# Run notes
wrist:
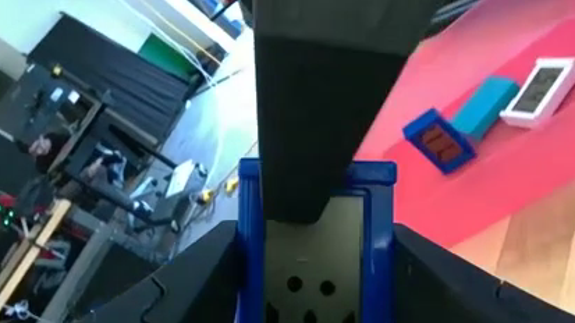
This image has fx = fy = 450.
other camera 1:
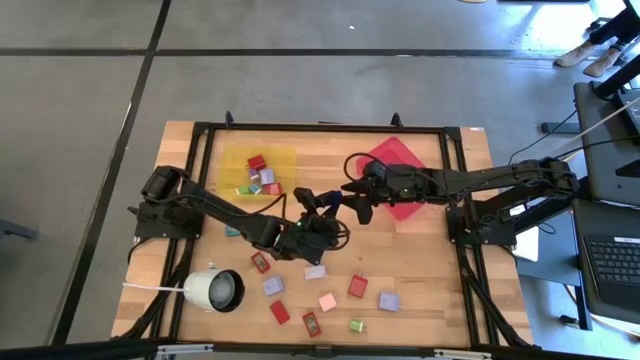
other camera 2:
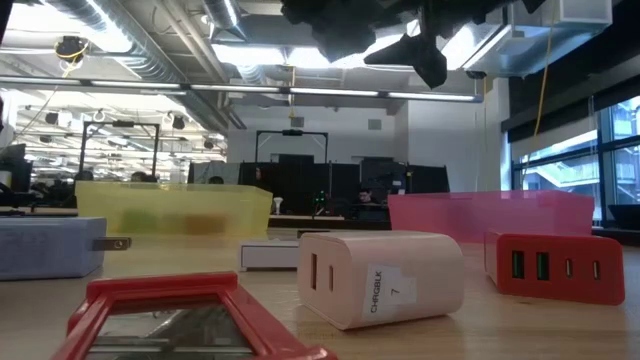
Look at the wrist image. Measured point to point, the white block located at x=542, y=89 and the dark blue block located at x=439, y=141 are 90 mm apart.
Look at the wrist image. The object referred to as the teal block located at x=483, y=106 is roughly 62 mm long.
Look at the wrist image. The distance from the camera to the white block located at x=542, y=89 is 368 mm.
